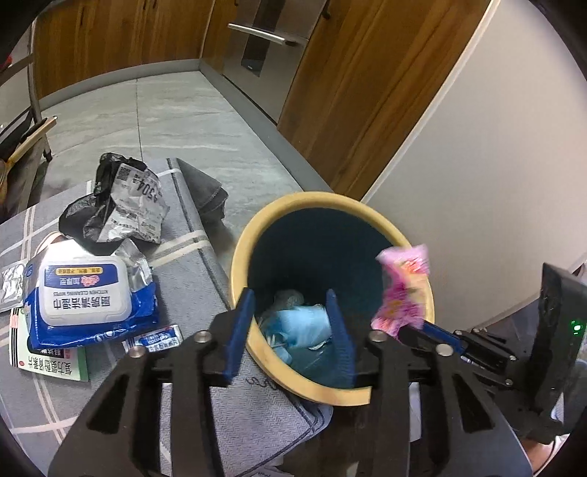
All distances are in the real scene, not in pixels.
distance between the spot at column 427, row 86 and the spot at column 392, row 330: 41.1 centimetres
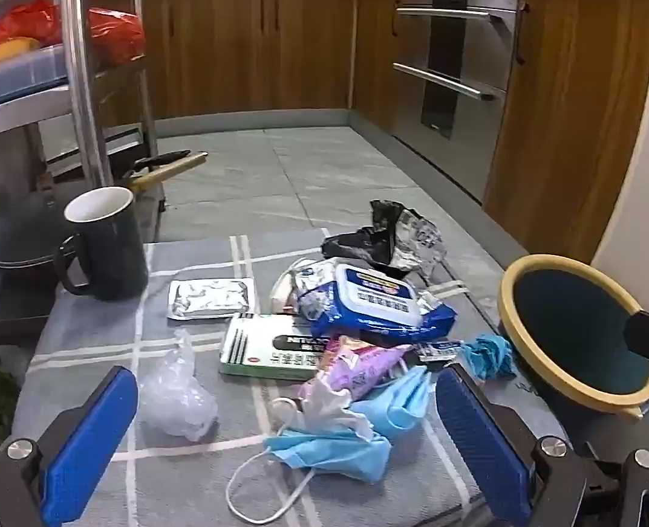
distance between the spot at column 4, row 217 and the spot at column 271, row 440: 70.4 centimetres
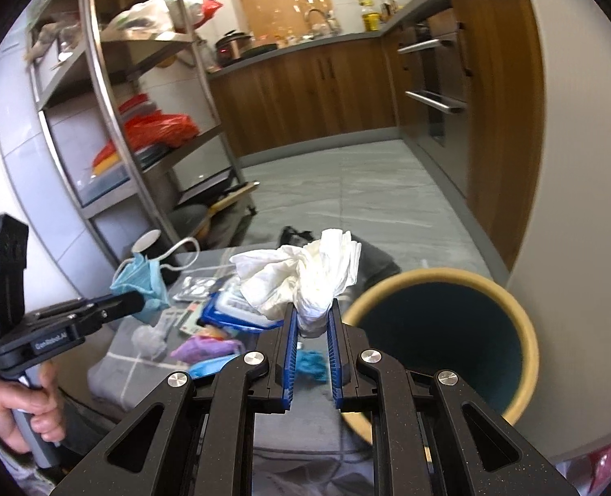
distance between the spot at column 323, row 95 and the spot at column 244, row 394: 172.0 centimetres
